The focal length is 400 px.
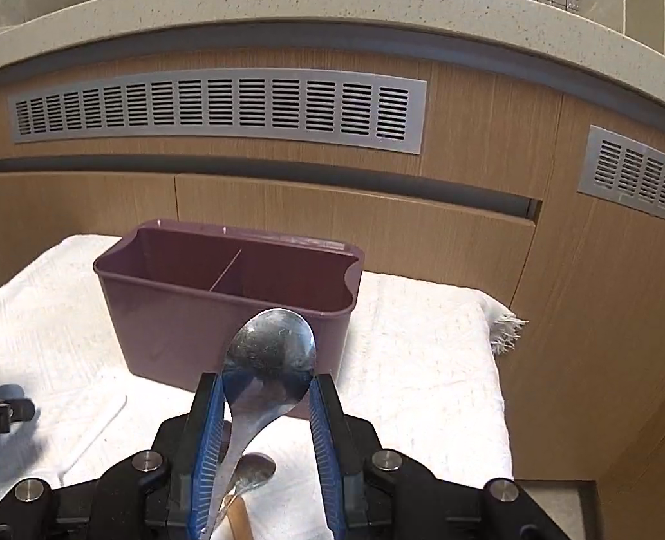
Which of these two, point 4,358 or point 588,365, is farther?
point 588,365

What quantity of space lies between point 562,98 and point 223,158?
0.393 metres

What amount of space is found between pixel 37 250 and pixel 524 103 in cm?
75.7

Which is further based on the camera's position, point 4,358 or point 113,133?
point 113,133

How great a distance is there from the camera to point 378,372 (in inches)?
13.13

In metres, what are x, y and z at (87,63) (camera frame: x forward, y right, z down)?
(0.384, -0.299, -0.271)

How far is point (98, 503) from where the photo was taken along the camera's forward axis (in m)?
0.054

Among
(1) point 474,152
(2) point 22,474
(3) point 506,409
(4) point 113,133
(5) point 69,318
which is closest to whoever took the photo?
(2) point 22,474

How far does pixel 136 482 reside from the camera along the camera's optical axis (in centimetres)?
6.3

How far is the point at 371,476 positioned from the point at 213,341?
19.9 centimetres

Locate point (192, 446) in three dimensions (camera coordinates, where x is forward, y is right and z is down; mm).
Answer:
(77, -30, 39)

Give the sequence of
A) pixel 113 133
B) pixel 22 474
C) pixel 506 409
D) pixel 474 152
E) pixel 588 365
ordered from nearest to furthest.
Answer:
1. pixel 22 474
2. pixel 474 152
3. pixel 113 133
4. pixel 588 365
5. pixel 506 409

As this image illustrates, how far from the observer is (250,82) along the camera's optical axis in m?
0.385

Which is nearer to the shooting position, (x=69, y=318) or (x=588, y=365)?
(x=69, y=318)

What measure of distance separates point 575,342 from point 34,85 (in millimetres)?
849

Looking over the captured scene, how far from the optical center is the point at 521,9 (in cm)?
28.7

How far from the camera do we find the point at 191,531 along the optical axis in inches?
2.30

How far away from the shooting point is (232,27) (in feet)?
1.168

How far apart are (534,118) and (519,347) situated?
0.298 metres

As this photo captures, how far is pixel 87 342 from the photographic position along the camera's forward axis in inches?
12.53

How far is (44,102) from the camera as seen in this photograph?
0.415 m

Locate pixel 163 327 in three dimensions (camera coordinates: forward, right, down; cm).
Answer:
(25.8, -11.7, 4.1)

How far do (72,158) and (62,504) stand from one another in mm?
560
